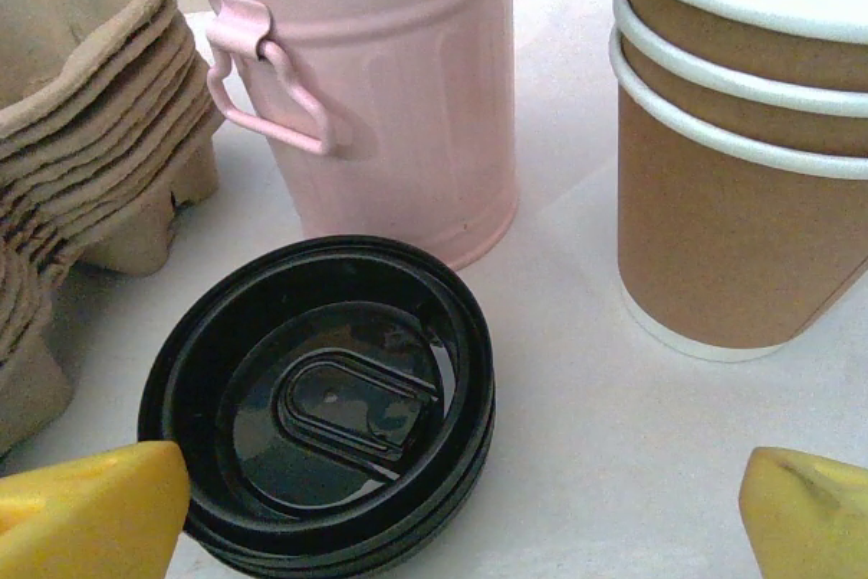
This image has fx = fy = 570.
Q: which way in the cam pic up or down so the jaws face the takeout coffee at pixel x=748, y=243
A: up
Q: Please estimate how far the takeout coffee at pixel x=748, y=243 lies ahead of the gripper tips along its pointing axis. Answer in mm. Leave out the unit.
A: 51
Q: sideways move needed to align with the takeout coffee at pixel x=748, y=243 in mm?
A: 66 to the right
